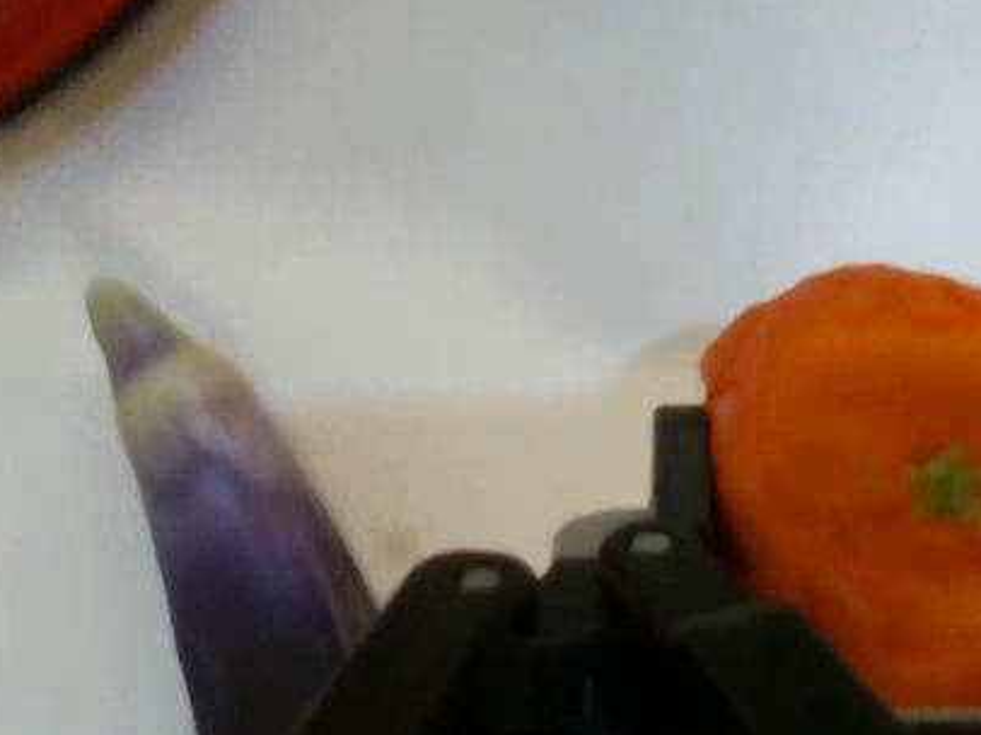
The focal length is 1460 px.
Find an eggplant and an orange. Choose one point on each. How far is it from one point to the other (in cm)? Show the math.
Eggplant: at (230, 540), depth ~ 25.6 cm
Orange: at (945, 475), depth ~ 15.1 cm
Offset in the image plane ~ 10.7 cm
Depth offset = 25.6 - 15.1 = 10.5 cm
Total distance = sqrt(offset in the image plane**2 + depth offset**2) = sqrt(10.7**2 + 10.5**2) = 15.0 cm
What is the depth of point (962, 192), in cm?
29.1
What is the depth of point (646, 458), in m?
0.288
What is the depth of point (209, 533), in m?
0.256
